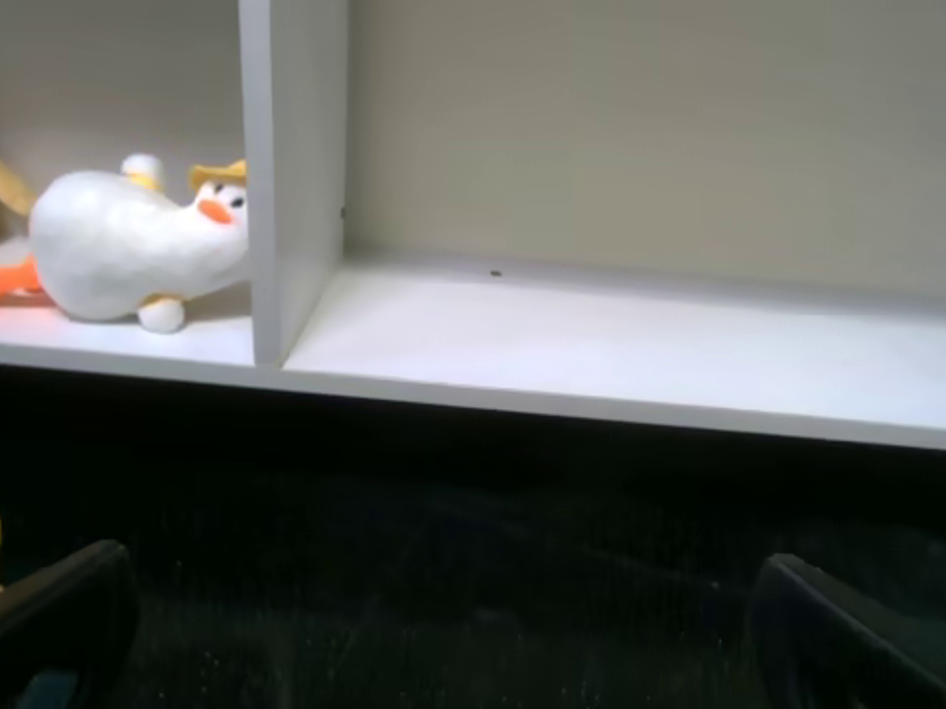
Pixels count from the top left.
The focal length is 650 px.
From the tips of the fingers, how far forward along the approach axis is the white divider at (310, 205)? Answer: roughly 27.5cm
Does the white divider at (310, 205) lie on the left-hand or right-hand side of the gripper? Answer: left
